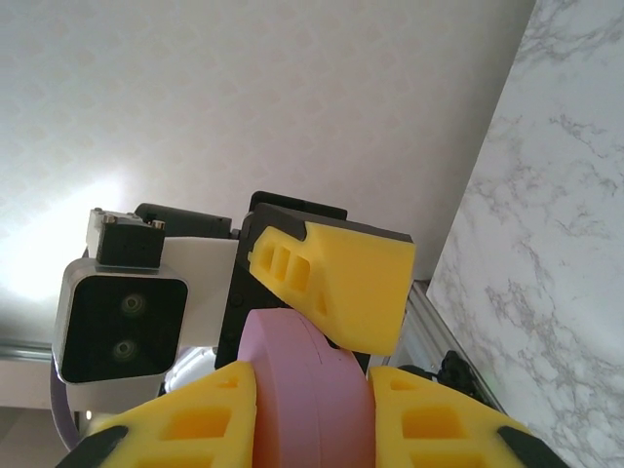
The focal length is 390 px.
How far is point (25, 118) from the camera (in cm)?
62.5
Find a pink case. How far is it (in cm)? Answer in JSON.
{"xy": [315, 419], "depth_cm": 7.0}
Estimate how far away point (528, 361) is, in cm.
49.5
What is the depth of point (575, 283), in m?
0.444
